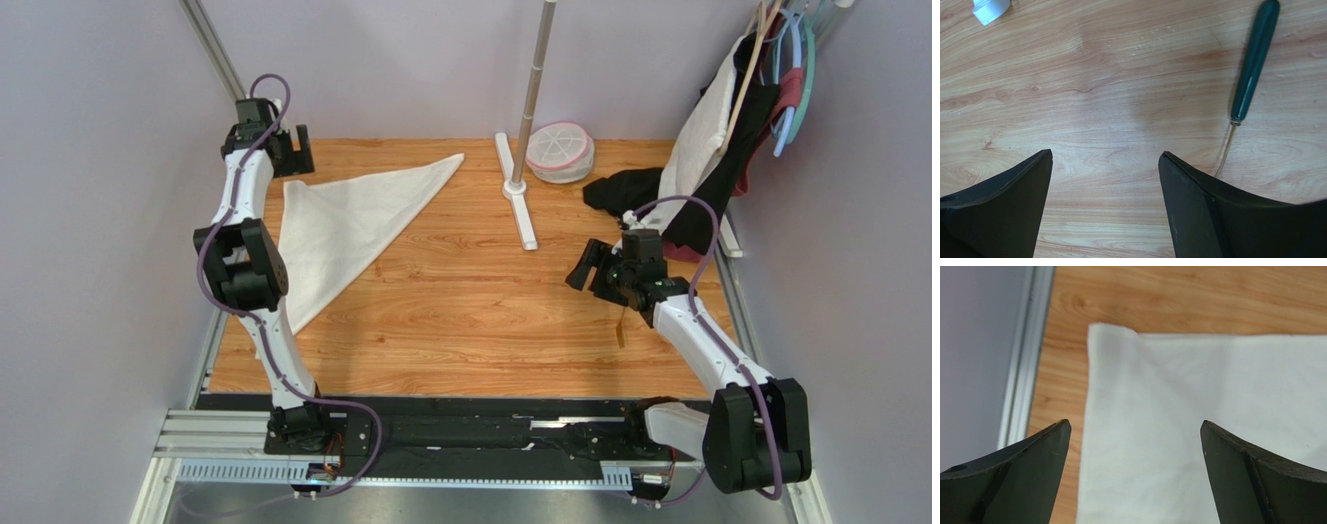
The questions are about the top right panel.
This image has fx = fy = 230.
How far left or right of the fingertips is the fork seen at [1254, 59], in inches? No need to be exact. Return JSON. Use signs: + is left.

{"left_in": -4}

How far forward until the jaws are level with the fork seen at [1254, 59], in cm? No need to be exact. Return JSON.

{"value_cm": 6}

